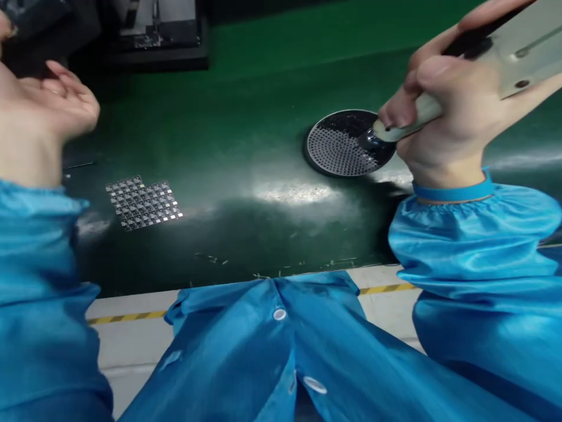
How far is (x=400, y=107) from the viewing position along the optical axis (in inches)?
6.50

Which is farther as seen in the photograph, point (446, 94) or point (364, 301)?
point (364, 301)

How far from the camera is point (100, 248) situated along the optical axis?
0.234 meters

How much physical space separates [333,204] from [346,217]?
3.1cm

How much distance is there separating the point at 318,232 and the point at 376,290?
1.128 m

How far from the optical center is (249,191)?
26.6cm

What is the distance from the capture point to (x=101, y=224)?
0.233m

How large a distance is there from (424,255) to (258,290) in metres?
0.251

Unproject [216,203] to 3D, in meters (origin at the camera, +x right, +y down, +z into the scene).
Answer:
(-0.098, -0.015, 0.260)

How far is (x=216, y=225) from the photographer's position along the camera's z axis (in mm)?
260

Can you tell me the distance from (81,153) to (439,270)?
20.15 inches

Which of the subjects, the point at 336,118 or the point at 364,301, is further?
the point at 364,301

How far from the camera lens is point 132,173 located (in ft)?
0.783

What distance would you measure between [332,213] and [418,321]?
0.720 ft

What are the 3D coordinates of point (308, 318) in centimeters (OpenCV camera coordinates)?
(3.3, 19.2, 26.3)

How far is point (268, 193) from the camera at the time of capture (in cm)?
27.0

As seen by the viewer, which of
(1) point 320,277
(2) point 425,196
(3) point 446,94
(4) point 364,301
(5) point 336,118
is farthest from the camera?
(4) point 364,301

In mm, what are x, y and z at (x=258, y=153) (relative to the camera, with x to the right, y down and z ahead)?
(-35, -113, 265)

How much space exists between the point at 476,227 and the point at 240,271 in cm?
26.5

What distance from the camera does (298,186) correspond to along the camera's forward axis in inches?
10.88

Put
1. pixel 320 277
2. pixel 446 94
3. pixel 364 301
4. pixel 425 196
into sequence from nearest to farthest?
pixel 446 94 < pixel 425 196 < pixel 320 277 < pixel 364 301

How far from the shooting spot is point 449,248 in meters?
0.237
